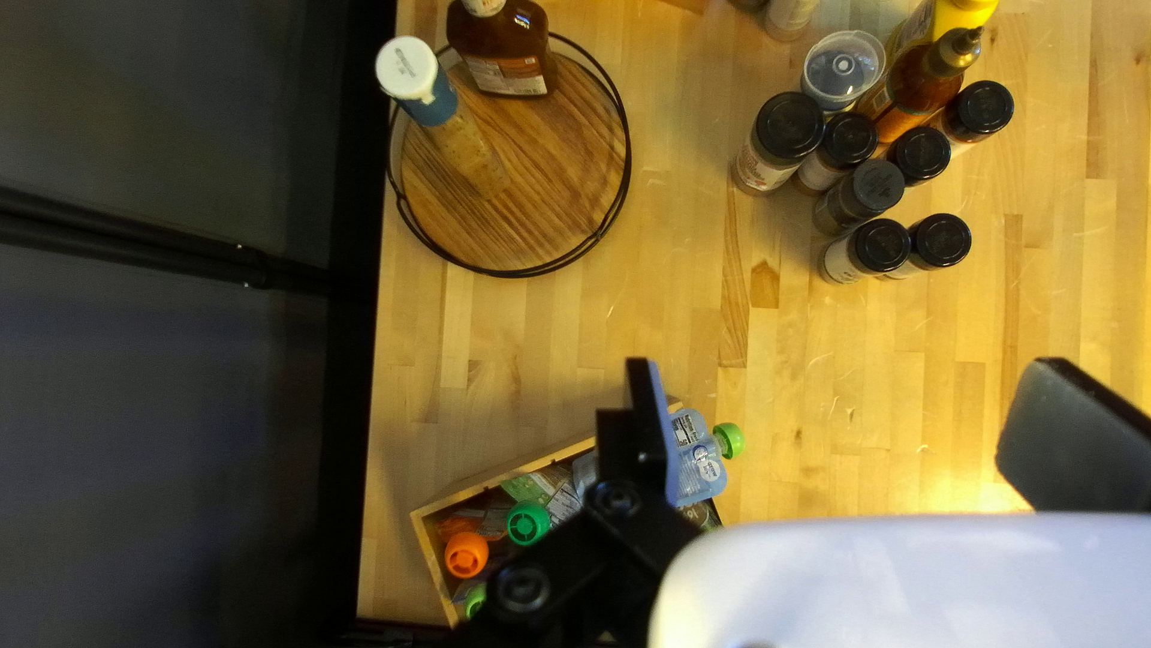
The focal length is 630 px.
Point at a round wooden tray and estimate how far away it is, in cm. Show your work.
Pixel: (517, 234)
Endpoints: (506, 98), (523, 276)
Size in pixels = √((523 − 506)² + (276 − 98)²) = 179 px
Real size ≈ 17.9 cm
Depth = focal length × real size / size in pixels = 630 × 17.9 / 179 = 63.0 cm
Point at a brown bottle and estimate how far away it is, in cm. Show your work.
Pixel: (497, 27)
Endpoints: (454, 48), (549, 48)
Size in pixels = 549 − 454 = 95 px
Real size ≈ 8.0 cm
Depth = focal length × real size / size in pixels = 630 × 8.0 / 95 = 53.1 cm
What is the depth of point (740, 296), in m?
0.630
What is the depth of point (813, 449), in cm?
61.9
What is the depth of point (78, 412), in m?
0.500
